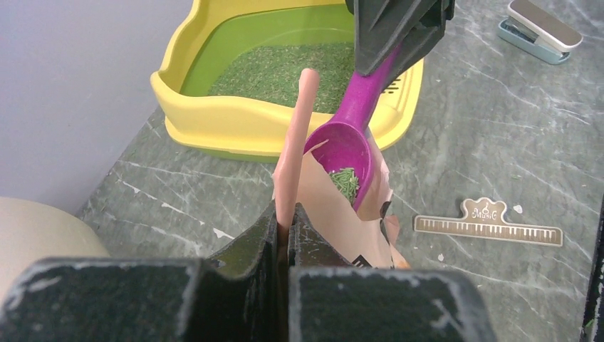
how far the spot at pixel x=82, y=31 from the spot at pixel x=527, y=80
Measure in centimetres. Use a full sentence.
The distance from the spot at pixel x=82, y=31 to the spot at pixel x=527, y=80 is 66.7 cm.

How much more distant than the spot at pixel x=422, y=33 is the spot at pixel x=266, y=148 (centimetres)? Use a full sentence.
The spot at pixel x=266, y=148 sits deeper in the scene than the spot at pixel x=422, y=33, by 13.9 cm.

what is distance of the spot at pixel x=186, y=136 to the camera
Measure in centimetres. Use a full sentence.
The spot at pixel x=186, y=136 is at a depth of 43.2 cm.

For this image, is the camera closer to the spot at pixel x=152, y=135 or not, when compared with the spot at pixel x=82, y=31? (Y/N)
N

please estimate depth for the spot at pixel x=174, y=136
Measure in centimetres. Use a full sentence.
The camera is separated from the spot at pixel x=174, y=136 by 43.9 cm.

